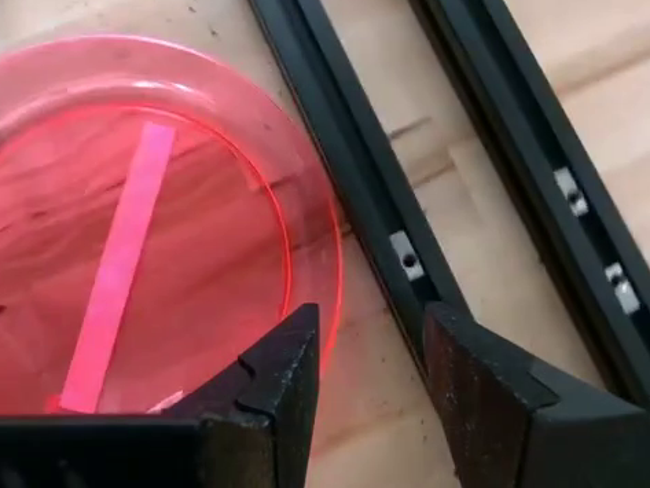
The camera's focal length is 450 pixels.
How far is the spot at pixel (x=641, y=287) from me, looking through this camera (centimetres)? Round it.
~14 centimetres
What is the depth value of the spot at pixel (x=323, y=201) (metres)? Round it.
~0.16 metres
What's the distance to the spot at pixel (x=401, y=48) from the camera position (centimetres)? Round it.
~17 centimetres
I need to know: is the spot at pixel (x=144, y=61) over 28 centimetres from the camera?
No
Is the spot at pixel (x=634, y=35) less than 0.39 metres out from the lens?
Yes
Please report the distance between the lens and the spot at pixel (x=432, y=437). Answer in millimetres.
~146 millimetres
